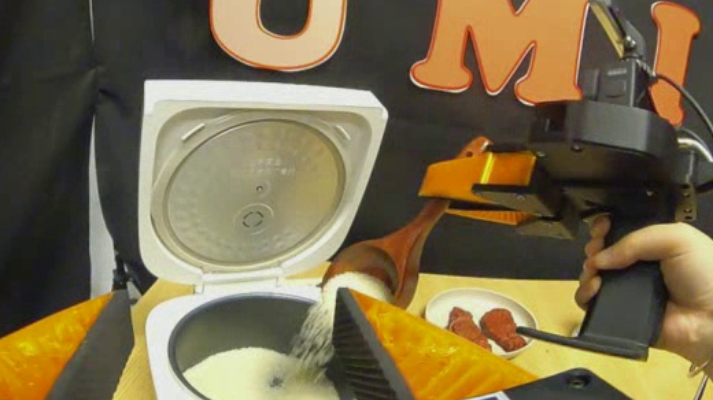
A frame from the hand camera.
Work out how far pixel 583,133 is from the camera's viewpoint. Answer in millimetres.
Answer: 192
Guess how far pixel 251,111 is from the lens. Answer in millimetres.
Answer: 353
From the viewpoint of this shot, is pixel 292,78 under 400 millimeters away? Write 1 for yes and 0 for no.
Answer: 0
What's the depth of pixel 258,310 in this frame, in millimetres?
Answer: 494
